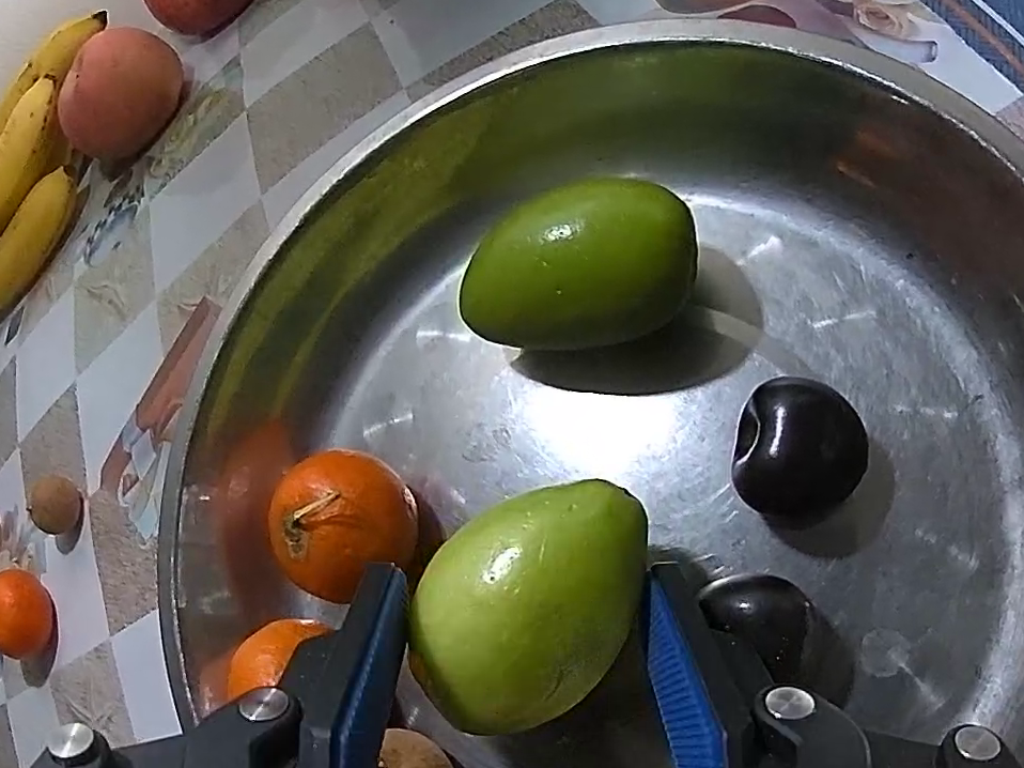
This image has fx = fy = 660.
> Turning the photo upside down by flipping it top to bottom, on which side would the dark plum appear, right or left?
right
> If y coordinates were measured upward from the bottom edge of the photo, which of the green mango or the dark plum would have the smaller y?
the dark plum
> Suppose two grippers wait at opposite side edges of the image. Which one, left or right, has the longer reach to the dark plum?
left
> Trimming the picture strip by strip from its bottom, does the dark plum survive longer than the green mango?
no
